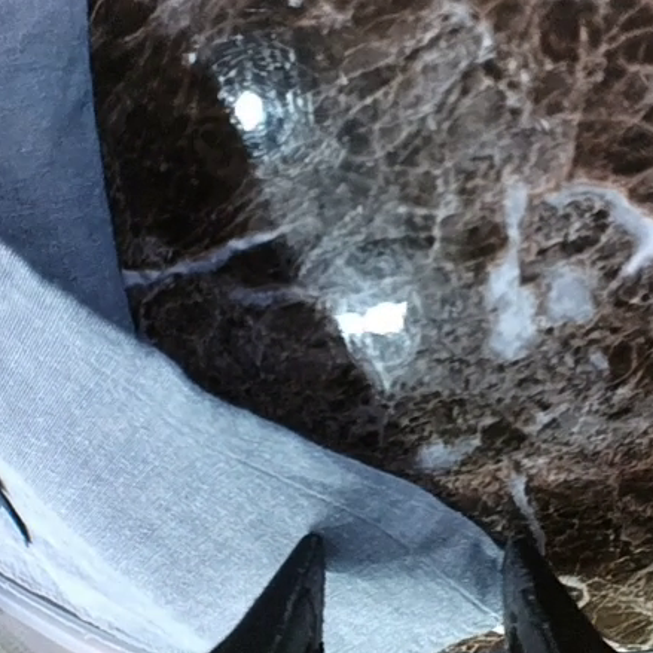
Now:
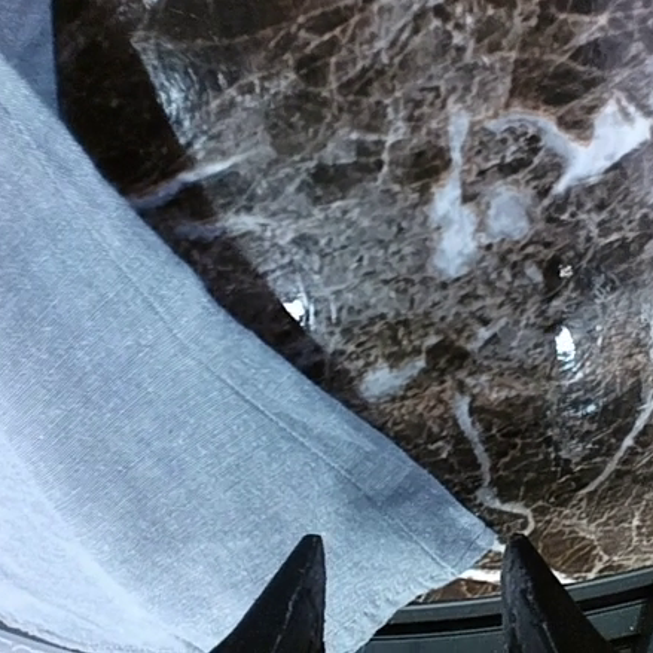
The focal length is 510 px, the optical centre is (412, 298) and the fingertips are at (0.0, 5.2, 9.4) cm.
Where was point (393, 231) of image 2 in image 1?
[446, 310]
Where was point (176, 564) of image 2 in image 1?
[218, 600]
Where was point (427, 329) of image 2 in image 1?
[483, 410]
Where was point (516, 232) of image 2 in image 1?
[580, 316]
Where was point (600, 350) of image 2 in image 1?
out of view
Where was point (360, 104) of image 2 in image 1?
[408, 175]
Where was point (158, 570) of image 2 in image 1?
[202, 606]
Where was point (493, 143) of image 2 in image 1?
[554, 219]
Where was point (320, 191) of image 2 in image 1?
[369, 266]
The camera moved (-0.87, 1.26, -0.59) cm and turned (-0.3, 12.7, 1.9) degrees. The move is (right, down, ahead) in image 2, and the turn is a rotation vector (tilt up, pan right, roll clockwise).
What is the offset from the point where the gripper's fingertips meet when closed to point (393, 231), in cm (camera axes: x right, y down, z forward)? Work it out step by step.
In image 1: (446, 310)
Lens distortion: small
With the camera's turn undone = (446, 310) rotated by (0.3, -12.7, -1.9) degrees = (333, 308)
Parallax in y = 308 - 231 = 77 px
Pixels from centre = 308 - 298 = 10 px
Depth = (focal length * move down - pixels from centre * move ahead) / parallax = (510 * 1.26 - 10 * (-0.59)) / 77 = (642.6 - (-5.9)) / 77 = 648.5 / 77 = 8.4 cm
Right of the camera = (x - centre x) * depth / focal length = (393 - 412) * 8.4 / 510 = -0.3 cm
Down from the camera = (y - centre y) * depth / focal length = (231 - 298) * 8.4 / 510 = -1.1 cm
Offset = (right, down, depth) - fingertips = (-0.3, -1.1, 8.4) - (0.0, 5.2, 9.4) = (-0.3, -6.3, -1.0) cm
Between the fingers? no
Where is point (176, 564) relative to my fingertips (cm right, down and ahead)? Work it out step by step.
In image 1: (218, 600)
Lens distortion: too large to triangulate
Depth by eye ≈ 11.2 cm
Right of the camera ≈ -6.2 cm
Down from the camera ≈ 7.0 cm
Offset = (right, down, depth) - fingertips = (-6.2, 7.0, 11.2) - (0.0, 5.2, 9.4) = (-6.2, 1.8, 1.8) cm
Between the fingers? no
